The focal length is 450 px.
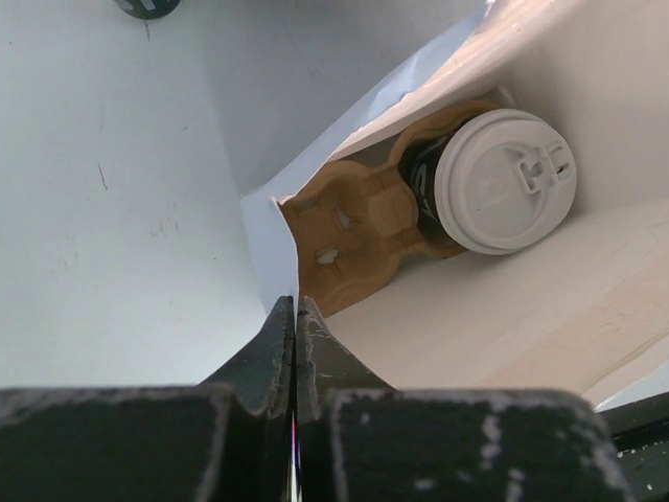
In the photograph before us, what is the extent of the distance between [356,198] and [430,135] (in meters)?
0.065

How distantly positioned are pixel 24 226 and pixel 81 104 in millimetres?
120

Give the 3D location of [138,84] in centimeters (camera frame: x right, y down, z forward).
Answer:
(-17.6, -15.0, 38.9)

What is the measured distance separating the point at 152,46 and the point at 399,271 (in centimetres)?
29.6

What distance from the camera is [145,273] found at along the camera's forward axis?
1.237ft

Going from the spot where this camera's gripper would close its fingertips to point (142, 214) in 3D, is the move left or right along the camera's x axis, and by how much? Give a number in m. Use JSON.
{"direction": "left", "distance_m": 0.155}

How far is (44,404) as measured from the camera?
3.1cm

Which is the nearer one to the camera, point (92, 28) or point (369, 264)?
point (369, 264)

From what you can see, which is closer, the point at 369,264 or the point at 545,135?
the point at 545,135

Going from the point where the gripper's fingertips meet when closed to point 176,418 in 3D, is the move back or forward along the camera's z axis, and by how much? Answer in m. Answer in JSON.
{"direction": "back", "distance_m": 0.117}

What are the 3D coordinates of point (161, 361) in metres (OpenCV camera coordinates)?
(-0.148, 0.094, 0.372)

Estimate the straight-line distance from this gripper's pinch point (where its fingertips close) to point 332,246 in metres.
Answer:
0.200

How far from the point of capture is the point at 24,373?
1.196 feet

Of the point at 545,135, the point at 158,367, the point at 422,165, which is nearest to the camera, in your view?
the point at 545,135

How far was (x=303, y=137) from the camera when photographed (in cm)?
39.3

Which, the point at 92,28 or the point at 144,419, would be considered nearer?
the point at 144,419

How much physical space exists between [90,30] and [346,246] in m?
0.307

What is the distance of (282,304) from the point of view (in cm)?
13.2

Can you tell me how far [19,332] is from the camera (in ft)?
1.204

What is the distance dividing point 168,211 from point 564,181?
0.301 m

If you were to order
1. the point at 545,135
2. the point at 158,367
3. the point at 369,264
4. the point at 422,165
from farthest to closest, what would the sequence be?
1. the point at 158,367
2. the point at 369,264
3. the point at 422,165
4. the point at 545,135

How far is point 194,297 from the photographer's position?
0.378 metres

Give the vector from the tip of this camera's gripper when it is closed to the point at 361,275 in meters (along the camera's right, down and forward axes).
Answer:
(0.032, 0.000, 0.197)

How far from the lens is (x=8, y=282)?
370 millimetres

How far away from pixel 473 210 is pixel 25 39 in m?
0.417

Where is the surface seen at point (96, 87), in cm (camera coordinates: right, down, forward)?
(-21.4, -14.7, 38.7)

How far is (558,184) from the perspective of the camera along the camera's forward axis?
0.283 meters
